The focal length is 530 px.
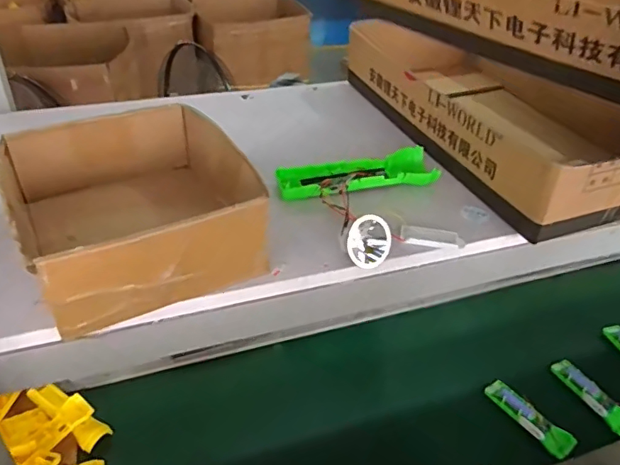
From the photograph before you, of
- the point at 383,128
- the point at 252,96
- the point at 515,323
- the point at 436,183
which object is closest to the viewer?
the point at 436,183

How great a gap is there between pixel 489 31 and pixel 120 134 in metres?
0.354

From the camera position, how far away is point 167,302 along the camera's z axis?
1.311 ft

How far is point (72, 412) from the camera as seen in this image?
89.9 centimetres

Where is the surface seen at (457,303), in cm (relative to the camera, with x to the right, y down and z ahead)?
(33.3, 16.0, 118.8)

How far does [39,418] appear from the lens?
90.7 centimetres

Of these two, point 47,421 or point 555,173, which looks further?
point 47,421

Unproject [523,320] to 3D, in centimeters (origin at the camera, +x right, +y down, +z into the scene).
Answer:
(45.8, 19.0, 113.6)

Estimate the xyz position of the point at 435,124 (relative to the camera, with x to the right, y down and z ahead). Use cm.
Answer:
(13.8, -11.9, 58.1)

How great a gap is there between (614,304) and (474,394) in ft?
1.451

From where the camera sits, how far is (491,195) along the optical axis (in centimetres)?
51.9

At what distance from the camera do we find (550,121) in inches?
31.44

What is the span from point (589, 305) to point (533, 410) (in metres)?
0.377

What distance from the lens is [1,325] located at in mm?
394

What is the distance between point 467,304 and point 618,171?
75.9 cm

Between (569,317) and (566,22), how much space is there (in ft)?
3.024

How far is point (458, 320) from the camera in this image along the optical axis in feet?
3.795

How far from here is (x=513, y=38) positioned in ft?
1.420

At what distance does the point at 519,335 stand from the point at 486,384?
14.5 centimetres

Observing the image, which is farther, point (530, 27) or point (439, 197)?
point (439, 197)

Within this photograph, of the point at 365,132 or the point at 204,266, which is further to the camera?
the point at 365,132

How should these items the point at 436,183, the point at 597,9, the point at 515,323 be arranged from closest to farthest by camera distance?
the point at 597,9 < the point at 436,183 < the point at 515,323

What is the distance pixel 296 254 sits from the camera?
18.02 inches
